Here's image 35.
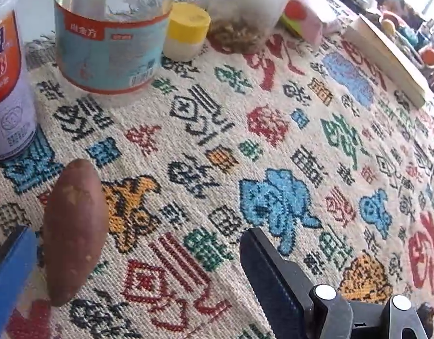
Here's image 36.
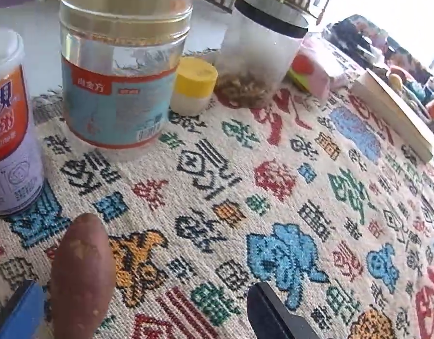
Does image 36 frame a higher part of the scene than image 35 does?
yes

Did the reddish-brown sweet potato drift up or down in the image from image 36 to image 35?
up

